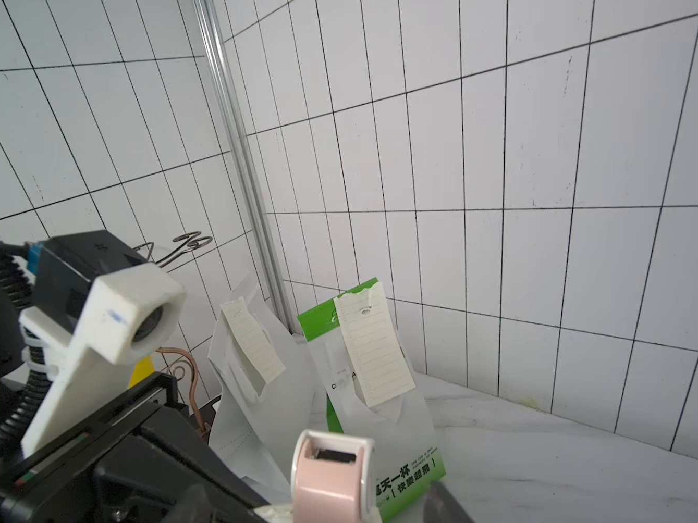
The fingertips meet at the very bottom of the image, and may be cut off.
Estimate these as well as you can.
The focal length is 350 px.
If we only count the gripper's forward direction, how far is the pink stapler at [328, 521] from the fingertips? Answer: ~1.3 cm.
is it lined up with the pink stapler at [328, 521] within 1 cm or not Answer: No.
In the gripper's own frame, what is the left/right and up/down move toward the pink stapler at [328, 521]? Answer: Right: 0.5 cm and down: 2.7 cm.
